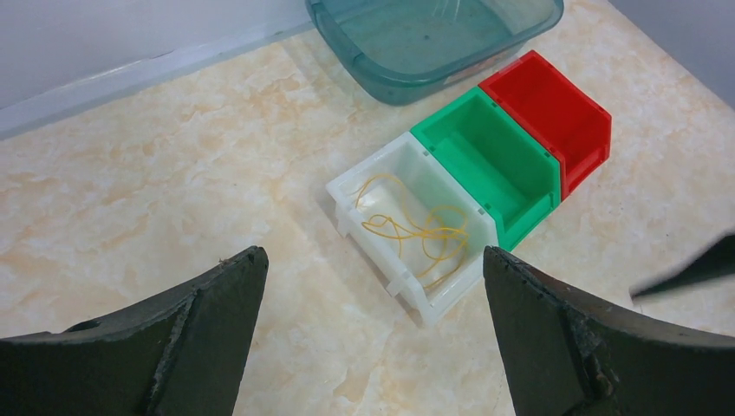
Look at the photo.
- How far does the camera sit from the red bin located at 546,113, in inches? Answer in JSON.
- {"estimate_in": 21.3}
- Could you tell me how far apart the red bin located at 546,113 and the white bin located at 416,230 really are, in inches? Answer in JSON.
- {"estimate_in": 10.6}
- The point at 601,48 or the green bin located at 490,160, which one's closer? Answer in JSON.
- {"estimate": "green bin located at 490,160"}
- What distance separates the white bin located at 416,230 from the camera, in inches? Answer in JSON.
- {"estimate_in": 18.3}
- 2 inches — is the point at 556,355 closer than that to the camera? Answer in JSON.
- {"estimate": false}
- How far is the green bin located at 490,160 from the point at 151,98, in inches? Answer in JSON.
- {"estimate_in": 18.3}
- What's the z-distance of the point at 120,78 from the camera, in inches? Answer in JSON.
- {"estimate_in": 19.5}
- Estimate the camera's range to the point at 253,119. Use inches. Answer in JSON.
- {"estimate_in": 19.8}
